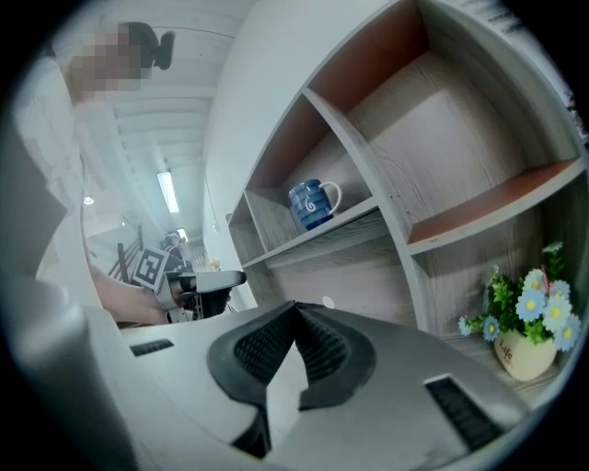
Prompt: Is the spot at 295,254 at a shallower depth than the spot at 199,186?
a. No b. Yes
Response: b. Yes

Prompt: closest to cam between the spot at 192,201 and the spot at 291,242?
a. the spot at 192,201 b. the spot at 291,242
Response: b. the spot at 291,242

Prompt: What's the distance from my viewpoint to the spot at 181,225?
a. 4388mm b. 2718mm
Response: b. 2718mm

